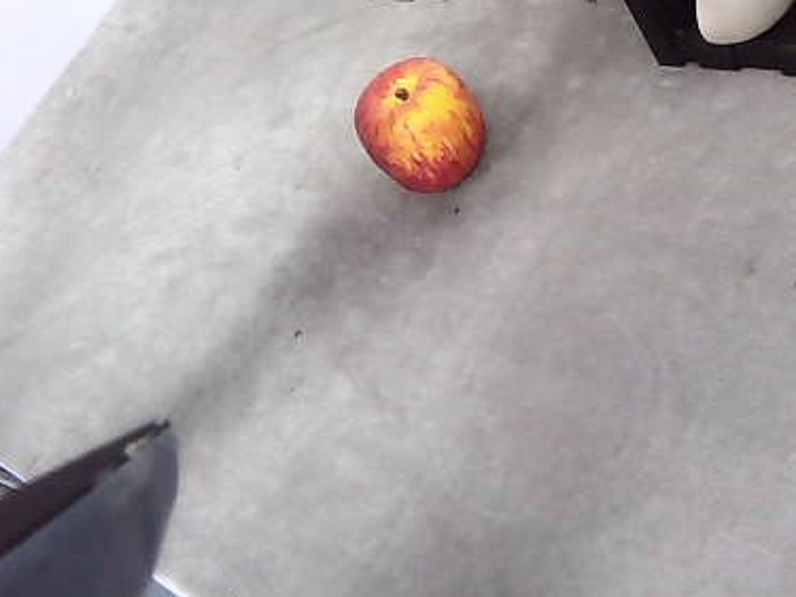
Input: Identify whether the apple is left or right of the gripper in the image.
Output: left
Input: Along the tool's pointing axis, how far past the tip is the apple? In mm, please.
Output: 410
